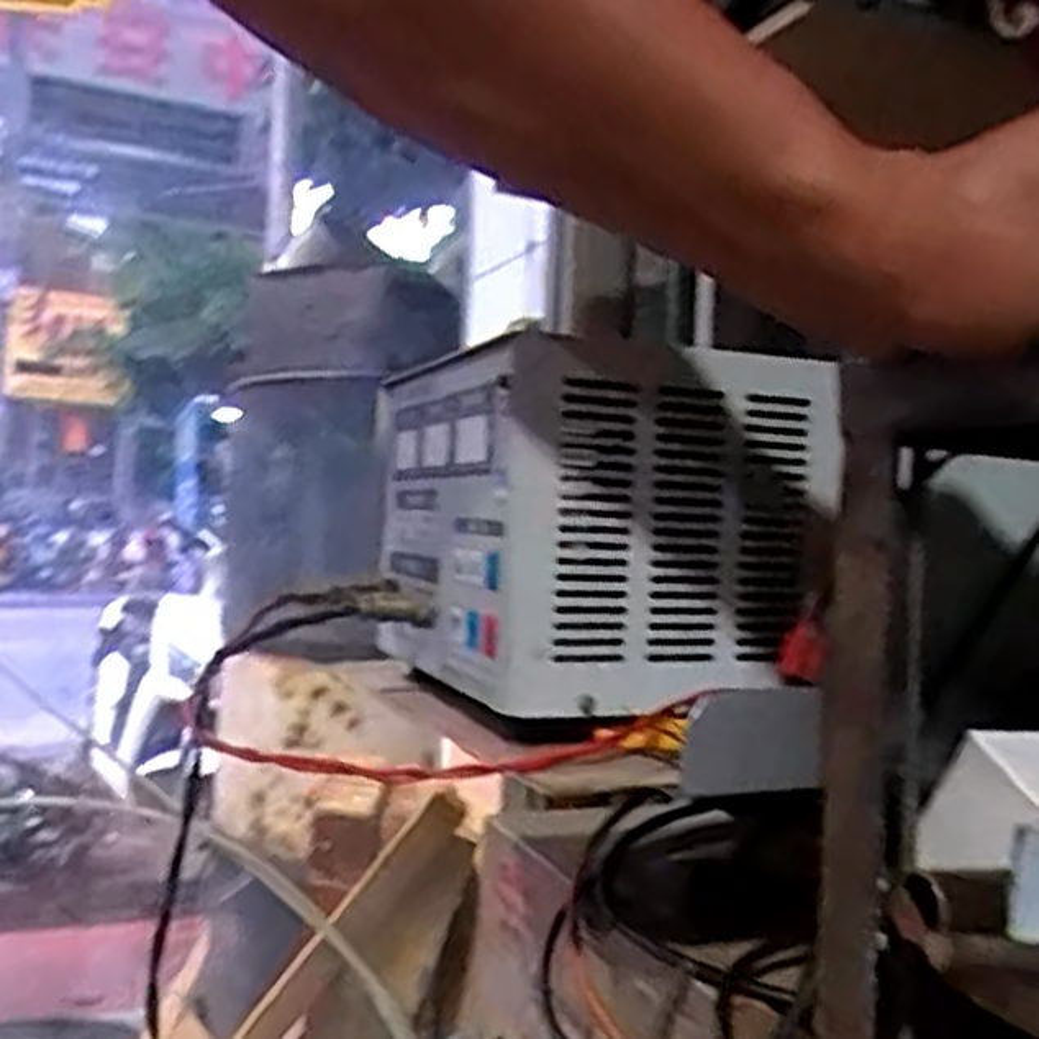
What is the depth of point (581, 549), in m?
0.433
